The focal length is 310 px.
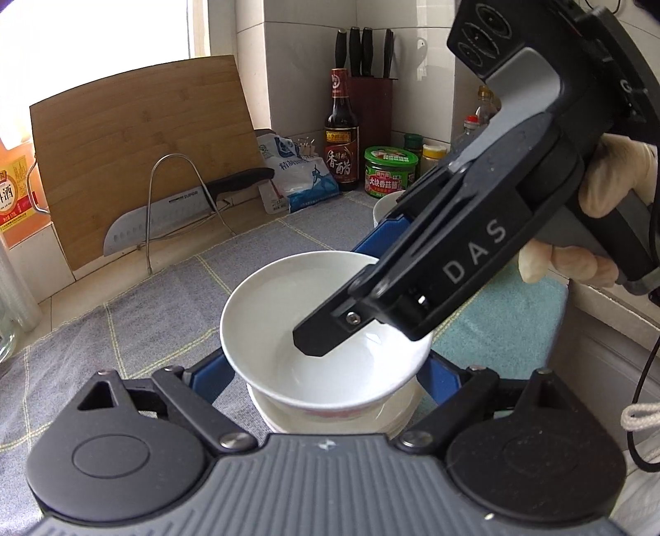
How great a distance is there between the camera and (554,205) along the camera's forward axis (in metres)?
0.063

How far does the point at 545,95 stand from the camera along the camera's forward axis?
0.074m

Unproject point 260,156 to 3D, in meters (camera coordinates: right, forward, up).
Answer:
(-0.113, 0.493, 0.206)

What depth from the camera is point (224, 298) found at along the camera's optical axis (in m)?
0.345

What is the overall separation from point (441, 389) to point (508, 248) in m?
0.064

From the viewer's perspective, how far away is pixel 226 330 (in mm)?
136

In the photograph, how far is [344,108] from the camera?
1.679ft

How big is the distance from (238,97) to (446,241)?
509 millimetres

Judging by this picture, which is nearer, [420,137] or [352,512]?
[352,512]

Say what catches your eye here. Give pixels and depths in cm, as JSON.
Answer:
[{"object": "white bowl", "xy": [268, 322], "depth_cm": 16.2}, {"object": "teal cloth", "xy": [507, 326], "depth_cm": 29.1}]

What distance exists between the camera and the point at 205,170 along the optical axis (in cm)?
42.7

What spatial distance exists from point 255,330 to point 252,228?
35.6 cm

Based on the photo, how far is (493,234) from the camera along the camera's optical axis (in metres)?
0.068

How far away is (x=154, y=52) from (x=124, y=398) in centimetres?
70.0

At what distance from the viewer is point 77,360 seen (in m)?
0.254

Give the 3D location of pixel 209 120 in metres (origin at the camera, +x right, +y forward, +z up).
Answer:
(-0.185, 0.417, 0.248)

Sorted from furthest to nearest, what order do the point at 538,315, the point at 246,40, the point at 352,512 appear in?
the point at 246,40 → the point at 538,315 → the point at 352,512

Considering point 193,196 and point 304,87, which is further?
point 304,87
